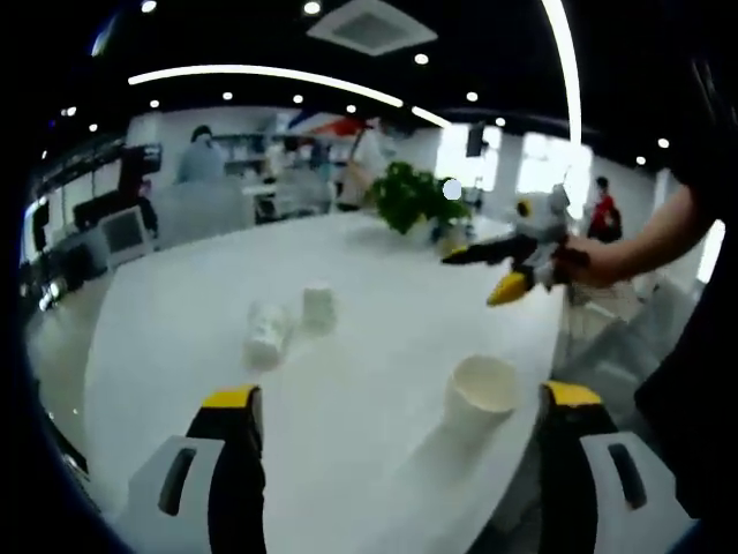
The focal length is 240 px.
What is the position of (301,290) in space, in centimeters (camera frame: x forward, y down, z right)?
(52.6, 1.5, -21.0)

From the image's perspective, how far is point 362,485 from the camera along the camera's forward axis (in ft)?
0.603

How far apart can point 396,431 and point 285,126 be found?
5.672m

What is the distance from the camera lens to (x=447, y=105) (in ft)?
13.469

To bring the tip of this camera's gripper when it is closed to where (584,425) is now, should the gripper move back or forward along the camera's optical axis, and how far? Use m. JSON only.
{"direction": "back", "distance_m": 0.067}

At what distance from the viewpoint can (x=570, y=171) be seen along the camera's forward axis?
11.768 feet

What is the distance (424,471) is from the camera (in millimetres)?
205

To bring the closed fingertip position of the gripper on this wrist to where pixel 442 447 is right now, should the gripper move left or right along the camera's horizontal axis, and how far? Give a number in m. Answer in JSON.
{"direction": "right", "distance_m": 0.057}

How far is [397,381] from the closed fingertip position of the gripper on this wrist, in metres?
0.220

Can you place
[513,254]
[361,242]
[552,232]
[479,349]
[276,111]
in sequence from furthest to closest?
[276,111], [361,242], [479,349], [513,254], [552,232]

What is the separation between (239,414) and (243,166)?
521.7cm

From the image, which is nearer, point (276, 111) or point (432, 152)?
point (276, 111)

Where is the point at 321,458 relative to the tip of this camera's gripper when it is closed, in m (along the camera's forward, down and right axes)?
(0.080, 0.136, -0.076)

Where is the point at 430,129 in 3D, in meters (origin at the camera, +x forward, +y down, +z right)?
(5.063, -3.707, 0.863)

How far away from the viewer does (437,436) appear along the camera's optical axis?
247mm

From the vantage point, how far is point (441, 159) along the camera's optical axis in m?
5.156

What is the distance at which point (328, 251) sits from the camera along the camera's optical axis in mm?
773

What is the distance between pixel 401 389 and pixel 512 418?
0.161 m

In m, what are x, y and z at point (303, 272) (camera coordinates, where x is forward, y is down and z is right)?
(0.604, -0.027, -0.235)

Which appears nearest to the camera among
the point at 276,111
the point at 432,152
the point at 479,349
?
the point at 479,349

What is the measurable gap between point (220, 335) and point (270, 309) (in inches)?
5.09

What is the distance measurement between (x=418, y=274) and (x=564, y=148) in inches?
204.10

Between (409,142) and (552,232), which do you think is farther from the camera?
(409,142)

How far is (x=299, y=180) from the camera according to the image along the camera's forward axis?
8.063 ft

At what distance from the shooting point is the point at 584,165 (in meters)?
3.380

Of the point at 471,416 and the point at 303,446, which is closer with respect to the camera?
the point at 471,416

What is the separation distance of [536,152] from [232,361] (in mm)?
5596
